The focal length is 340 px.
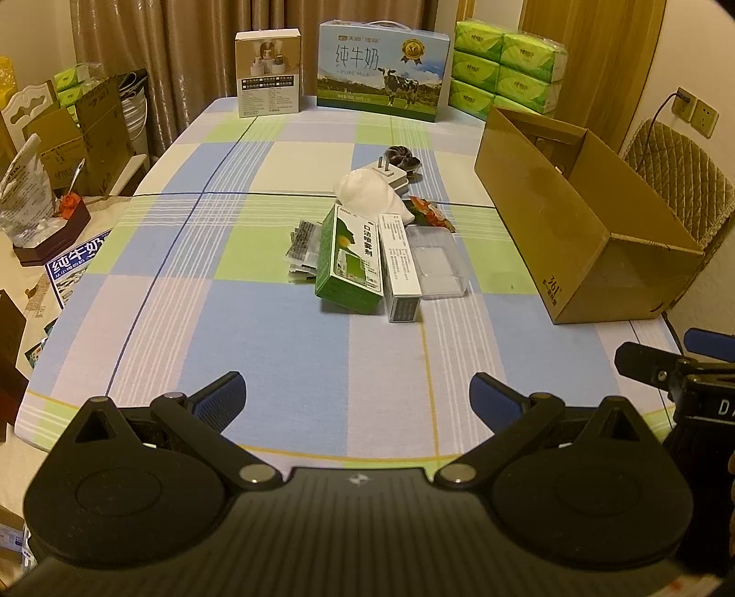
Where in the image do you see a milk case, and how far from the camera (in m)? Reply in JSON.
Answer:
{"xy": [383, 73], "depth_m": 0.611}

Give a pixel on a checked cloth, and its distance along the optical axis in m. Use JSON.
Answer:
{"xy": [256, 322], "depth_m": 0.310}

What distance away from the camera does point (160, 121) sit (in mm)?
1343

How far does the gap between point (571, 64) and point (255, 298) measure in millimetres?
959

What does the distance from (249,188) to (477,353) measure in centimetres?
37.6

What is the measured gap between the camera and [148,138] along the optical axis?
1356 mm

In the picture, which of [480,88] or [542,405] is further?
[480,88]

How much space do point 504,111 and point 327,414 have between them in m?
0.501

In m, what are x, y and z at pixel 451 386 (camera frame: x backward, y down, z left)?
(-0.280, 0.082, -0.080)

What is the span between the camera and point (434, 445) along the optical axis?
24.4 cm

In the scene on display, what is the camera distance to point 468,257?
39.8 cm

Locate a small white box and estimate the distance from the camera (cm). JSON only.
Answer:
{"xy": [268, 71], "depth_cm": 56.8}

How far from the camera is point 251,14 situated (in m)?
1.064

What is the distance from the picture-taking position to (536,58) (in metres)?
0.526

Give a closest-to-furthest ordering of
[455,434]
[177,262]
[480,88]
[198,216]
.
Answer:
[455,434], [177,262], [198,216], [480,88]

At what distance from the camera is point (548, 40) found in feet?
1.658

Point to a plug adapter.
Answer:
[390, 171]

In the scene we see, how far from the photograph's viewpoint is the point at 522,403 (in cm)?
9.3

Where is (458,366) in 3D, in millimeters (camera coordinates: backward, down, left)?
(-295, 67, -90)

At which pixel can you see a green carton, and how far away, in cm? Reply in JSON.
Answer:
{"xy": [351, 257], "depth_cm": 31.7}

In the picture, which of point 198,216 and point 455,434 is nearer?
point 455,434

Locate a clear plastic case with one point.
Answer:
(437,261)

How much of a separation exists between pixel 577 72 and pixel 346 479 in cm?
105.1
